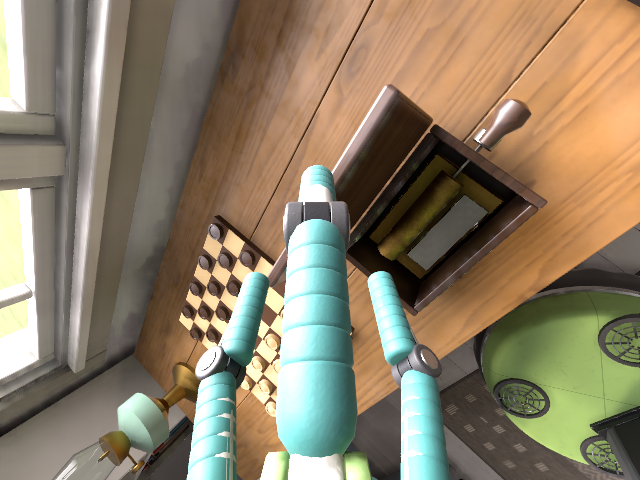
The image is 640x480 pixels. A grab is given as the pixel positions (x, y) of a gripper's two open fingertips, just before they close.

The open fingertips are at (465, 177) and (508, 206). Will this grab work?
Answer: No

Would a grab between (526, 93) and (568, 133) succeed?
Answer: No

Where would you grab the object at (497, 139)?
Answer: [[476, 112], [523, 141]]

